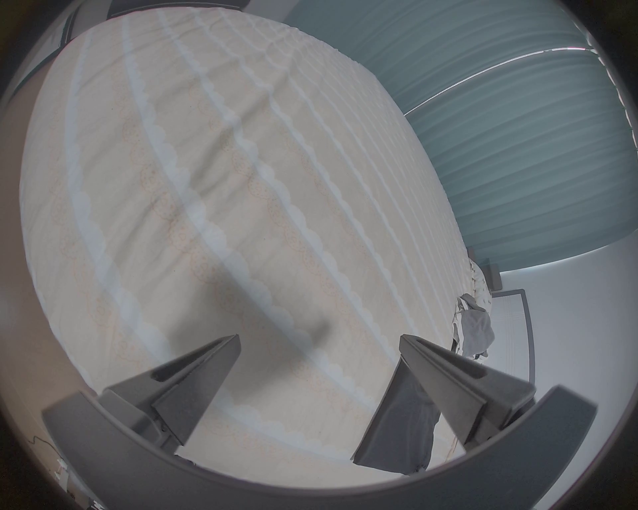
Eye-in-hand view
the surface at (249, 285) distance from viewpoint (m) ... 0.125
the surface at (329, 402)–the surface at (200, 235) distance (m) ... 0.193
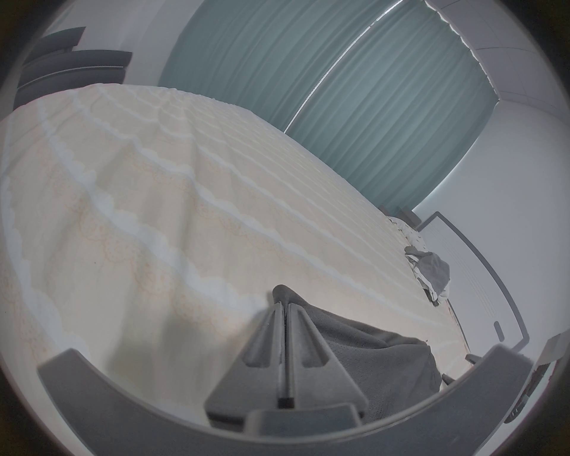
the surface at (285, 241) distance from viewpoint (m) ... 0.164
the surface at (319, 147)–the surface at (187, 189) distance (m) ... 1.512
